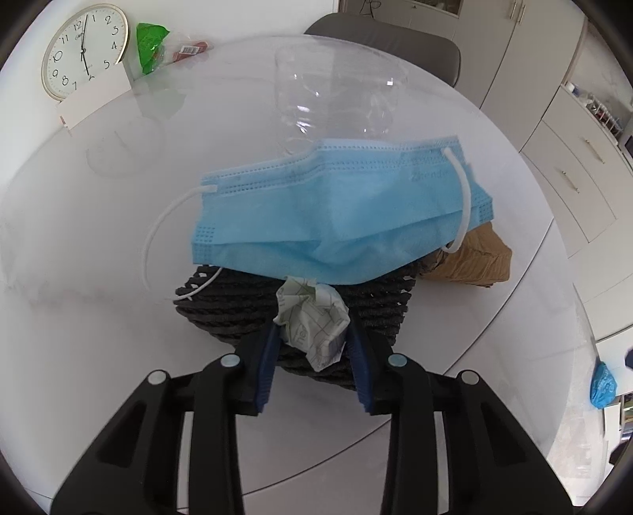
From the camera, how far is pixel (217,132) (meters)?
About 0.24m.
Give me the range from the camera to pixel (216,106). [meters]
About 0.27m.
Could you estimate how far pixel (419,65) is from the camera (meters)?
About 0.43m.
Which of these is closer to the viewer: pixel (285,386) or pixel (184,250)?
Pixel (285,386).
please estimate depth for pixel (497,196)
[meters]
About 0.23m.
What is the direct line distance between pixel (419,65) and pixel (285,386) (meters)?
About 0.71m.
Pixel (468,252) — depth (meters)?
About 0.14m.
